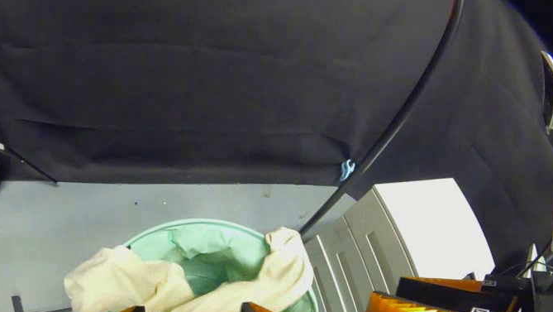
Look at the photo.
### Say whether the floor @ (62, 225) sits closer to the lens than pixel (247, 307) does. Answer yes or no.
no

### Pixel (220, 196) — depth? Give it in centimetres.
108.5 centimetres

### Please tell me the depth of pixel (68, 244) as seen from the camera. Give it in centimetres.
62.3 centimetres

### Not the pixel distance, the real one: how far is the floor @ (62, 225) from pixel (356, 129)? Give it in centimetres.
114.1 centimetres

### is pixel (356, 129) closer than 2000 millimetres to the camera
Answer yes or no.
yes

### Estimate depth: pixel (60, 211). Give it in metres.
0.698 metres

